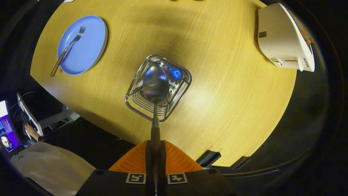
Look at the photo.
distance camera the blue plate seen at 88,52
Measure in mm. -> 237 mm.
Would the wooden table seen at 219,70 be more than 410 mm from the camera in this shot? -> No.
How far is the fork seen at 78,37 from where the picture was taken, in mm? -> 218 mm.
